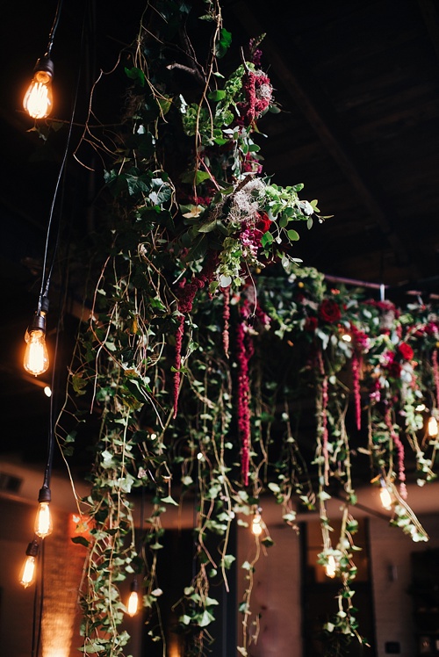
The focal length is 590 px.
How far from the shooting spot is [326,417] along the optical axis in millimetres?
3107

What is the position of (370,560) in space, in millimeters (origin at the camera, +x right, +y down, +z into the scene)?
(1757, 2693, 6879)

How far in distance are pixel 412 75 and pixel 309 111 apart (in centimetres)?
43

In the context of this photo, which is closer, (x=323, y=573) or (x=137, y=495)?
(x=137, y=495)

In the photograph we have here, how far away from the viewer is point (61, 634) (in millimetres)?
2828

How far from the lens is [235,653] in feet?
10.6

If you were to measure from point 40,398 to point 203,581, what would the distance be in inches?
52.8

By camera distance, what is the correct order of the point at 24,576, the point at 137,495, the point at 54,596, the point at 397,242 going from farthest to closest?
the point at 137,495 > the point at 397,242 > the point at 54,596 > the point at 24,576

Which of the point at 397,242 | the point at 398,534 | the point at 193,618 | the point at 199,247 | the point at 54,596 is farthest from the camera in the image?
the point at 398,534

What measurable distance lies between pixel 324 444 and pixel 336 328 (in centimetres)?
57

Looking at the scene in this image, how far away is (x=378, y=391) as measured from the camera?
302 centimetres

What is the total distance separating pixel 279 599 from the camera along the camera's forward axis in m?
7.21

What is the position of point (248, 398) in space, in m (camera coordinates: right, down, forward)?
(0.14, 0.33, 2.82)

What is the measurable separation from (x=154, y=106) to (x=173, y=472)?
10.3ft

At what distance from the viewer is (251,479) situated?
3115 mm

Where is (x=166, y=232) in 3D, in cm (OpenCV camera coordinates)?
(-19, -34, 208)

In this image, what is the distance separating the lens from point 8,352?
2.88m

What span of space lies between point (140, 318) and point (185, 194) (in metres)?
0.44

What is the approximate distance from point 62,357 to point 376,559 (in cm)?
535

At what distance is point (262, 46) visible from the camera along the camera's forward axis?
2.10 meters

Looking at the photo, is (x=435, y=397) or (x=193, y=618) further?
(x=435, y=397)

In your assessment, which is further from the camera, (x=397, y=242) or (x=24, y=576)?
(x=397, y=242)

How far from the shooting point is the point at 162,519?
186 inches
